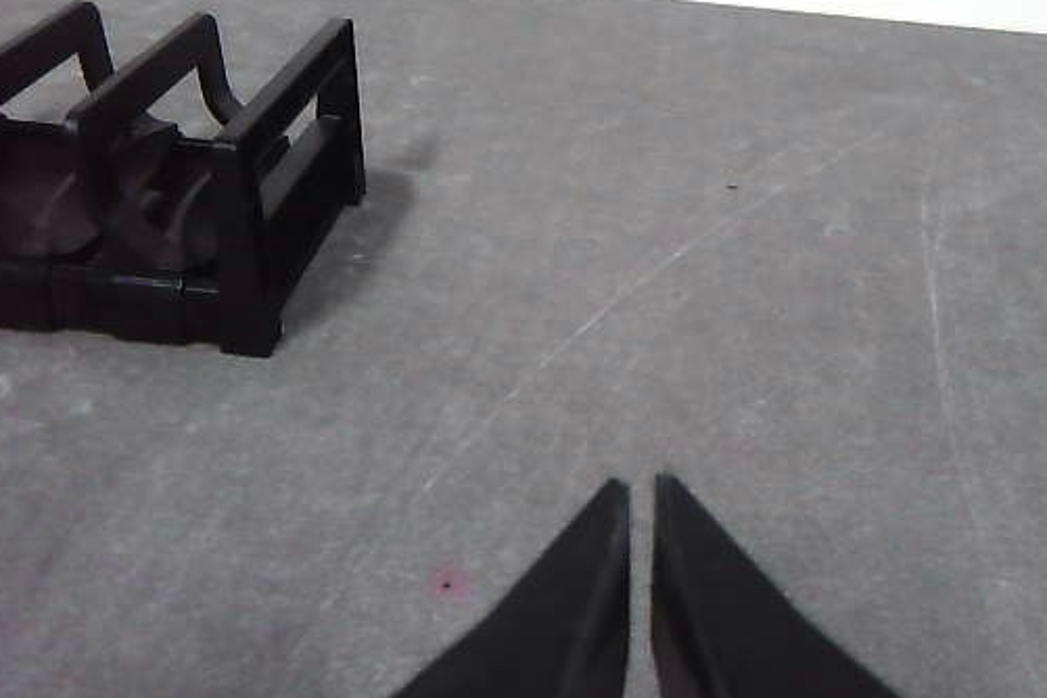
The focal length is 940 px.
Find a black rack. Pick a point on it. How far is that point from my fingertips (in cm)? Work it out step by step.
Where the fingertips would meet: at (645, 509), depth ≈ 12.3 cm
Black rack: at (122, 224), depth ≈ 30.6 cm
Ahead = object depth - fingertip depth = 30.6 - 12.3 = 18.3 cm
Right of the fingertips ≈ -16.7 cm
Down from the fingertips ≈ -4.9 cm
Distance = sqrt(ahead^2 + right^2 + down^2) = sqrt(18.3^2 + (-16.7)^2 + (-4.9)^2) = 25.3 cm
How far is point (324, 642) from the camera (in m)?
0.231
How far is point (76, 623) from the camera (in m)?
0.228
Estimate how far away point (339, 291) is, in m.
0.352
